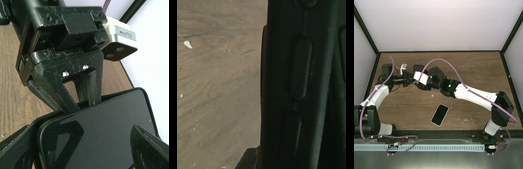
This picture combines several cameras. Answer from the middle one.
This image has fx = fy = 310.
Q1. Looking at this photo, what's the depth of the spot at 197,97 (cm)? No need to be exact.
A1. 45cm

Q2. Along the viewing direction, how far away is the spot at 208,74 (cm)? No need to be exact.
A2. 48cm

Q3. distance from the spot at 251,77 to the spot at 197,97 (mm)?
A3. 205mm

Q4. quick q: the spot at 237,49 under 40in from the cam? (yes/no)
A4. yes

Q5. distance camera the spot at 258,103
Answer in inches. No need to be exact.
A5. 27in

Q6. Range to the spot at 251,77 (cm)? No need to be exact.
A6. 64cm

